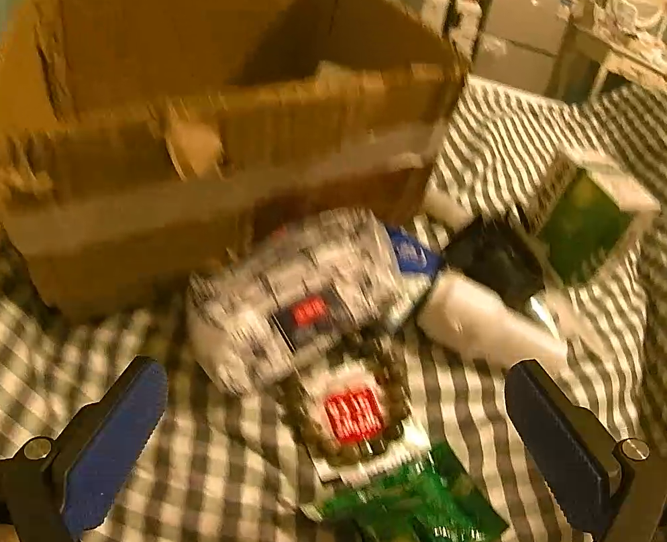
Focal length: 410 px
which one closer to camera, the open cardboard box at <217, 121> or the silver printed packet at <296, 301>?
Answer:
The open cardboard box.
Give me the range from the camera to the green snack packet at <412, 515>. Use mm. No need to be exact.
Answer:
153 mm.
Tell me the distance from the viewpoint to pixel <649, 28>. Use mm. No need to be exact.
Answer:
1486 mm.
